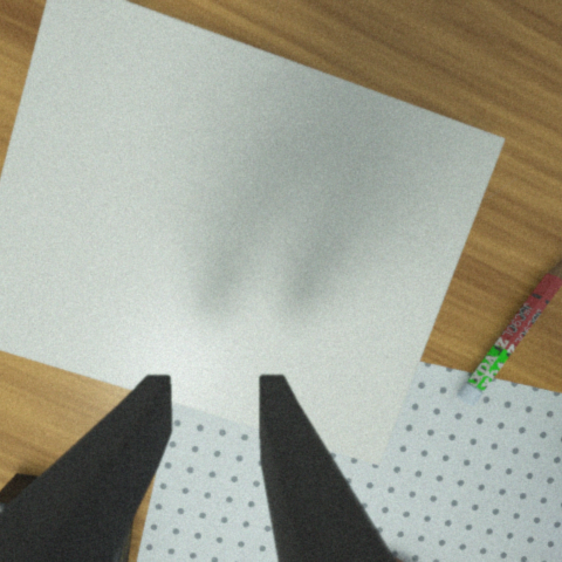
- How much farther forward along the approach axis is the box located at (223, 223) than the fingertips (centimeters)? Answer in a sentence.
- To be level with the box located at (223, 223), the gripper must still advance 6.1 cm.
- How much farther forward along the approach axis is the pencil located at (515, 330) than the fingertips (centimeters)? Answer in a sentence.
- To be level with the pencil located at (515, 330), the gripper must still advance 7.6 cm.
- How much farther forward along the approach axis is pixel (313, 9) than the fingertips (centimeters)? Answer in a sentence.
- To be level with pixel (313, 9), the gripper must still advance 8.4 cm.
